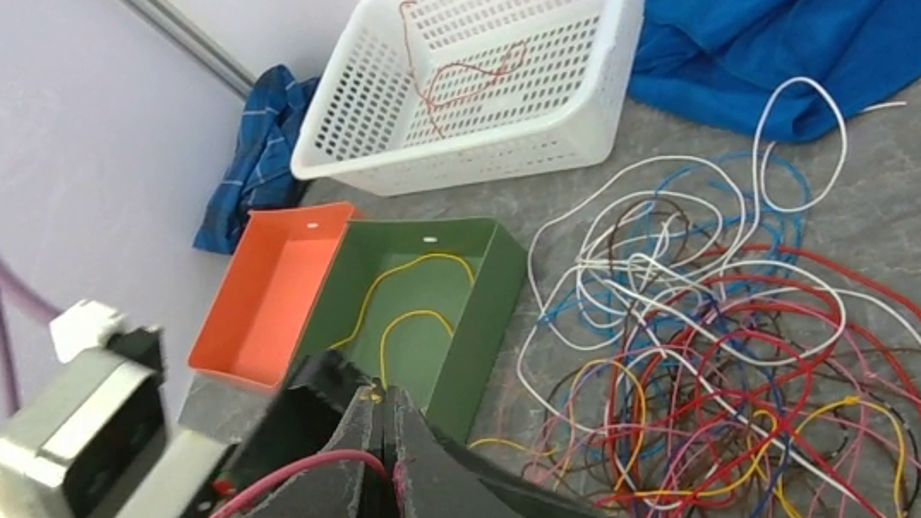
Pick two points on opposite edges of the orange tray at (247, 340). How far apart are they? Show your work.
Physical span ~ 22.1 cm
Opposite edges: (229, 380), (307, 209)
Span in pixels = sqrt((307 - 229)**2 + (380 - 209)**2) = 188 px
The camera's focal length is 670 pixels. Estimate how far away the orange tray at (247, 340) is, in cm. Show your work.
Depth = focal length * physical span / span in pixels = 670 * 22.1 / 188 = 78.8 cm
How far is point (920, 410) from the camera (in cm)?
35.2
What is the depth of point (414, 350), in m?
0.614
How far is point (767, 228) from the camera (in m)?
0.449
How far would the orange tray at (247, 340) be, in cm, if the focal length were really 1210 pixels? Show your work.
Depth = focal length * physical span / span in pixels = 1210 * 22.1 / 188 = 142.2 cm
